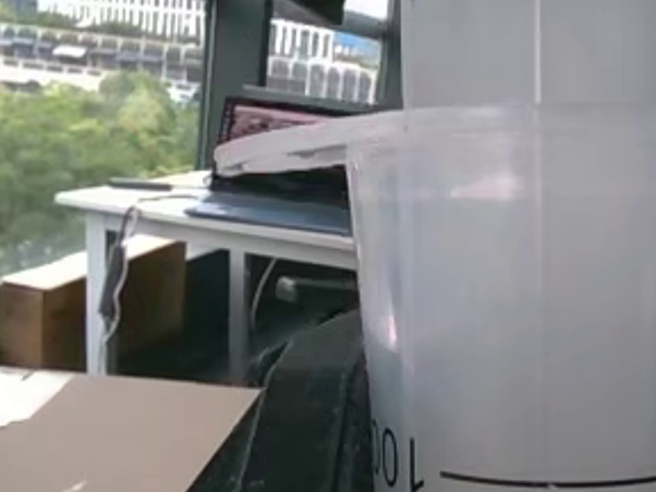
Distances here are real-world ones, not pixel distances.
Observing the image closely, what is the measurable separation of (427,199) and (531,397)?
1.8cm

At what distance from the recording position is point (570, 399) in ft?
0.227

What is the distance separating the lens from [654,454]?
69 millimetres

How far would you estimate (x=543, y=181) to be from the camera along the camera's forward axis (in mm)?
68

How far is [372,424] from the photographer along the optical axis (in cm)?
8.3

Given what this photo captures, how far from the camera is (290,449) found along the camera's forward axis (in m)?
0.073

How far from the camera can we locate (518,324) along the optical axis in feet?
0.230

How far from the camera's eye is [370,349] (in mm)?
82

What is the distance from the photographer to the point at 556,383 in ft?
0.227

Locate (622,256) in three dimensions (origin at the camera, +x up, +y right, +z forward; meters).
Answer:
(-0.001, 0.023, 0.068)

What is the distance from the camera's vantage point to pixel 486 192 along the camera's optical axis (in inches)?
2.76

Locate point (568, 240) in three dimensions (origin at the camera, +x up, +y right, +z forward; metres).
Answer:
(0.000, 0.019, 0.069)

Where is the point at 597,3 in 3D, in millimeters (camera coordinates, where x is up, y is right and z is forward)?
(20, 22, 73)
